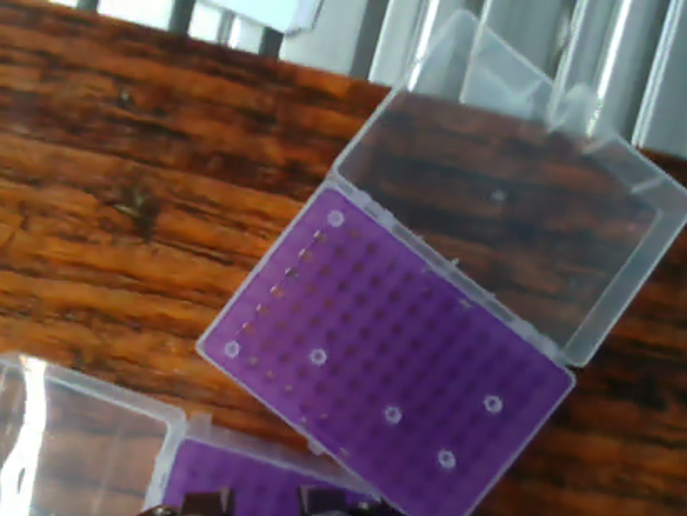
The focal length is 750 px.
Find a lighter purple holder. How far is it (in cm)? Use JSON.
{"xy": [414, 389], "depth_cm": 28.5}
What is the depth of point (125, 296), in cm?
32.9
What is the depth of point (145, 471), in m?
0.33
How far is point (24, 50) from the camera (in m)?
0.32
